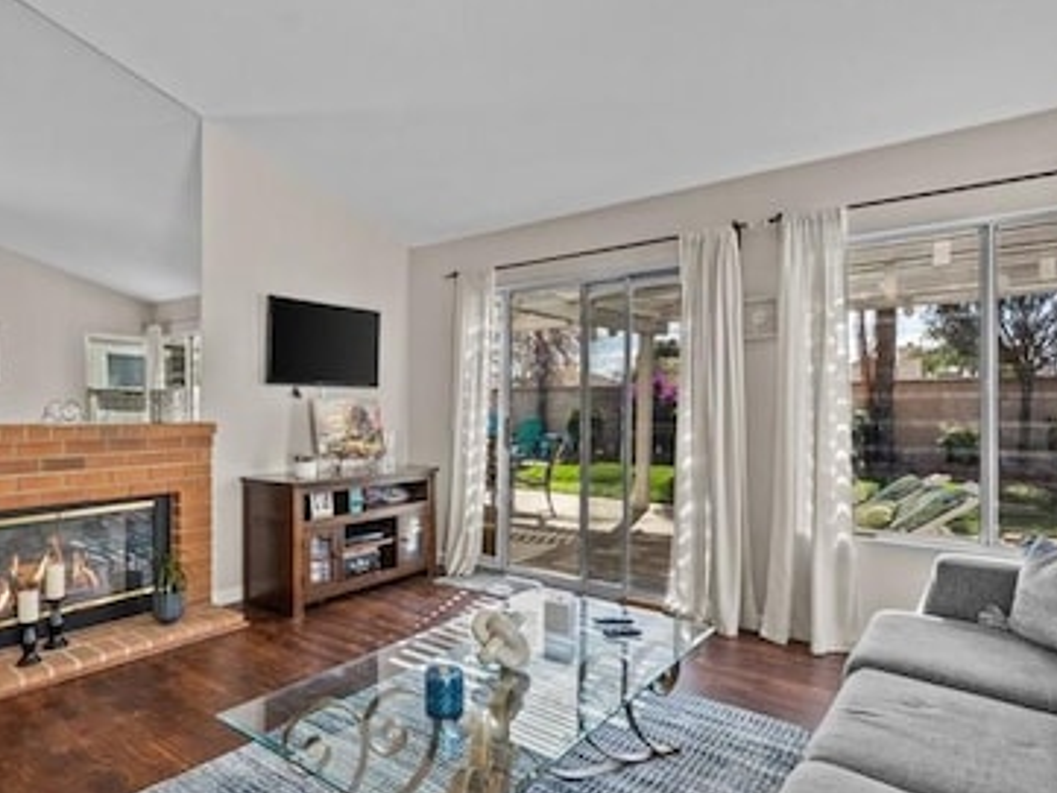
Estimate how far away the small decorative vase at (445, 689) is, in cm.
189.9
